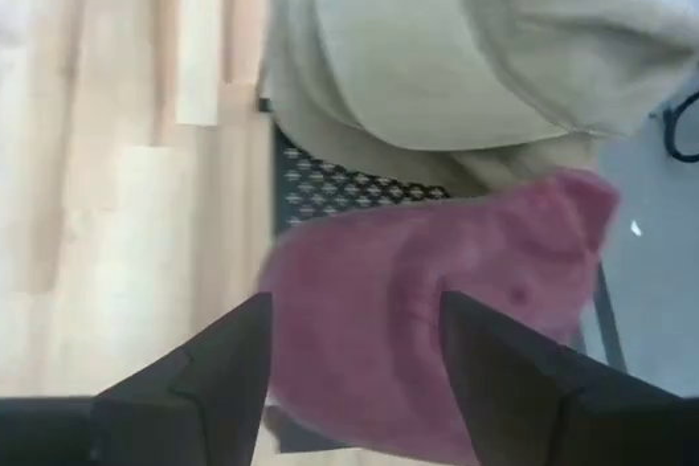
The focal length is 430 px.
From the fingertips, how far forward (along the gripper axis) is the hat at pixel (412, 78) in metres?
0.147
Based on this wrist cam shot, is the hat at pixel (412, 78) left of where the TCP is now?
no
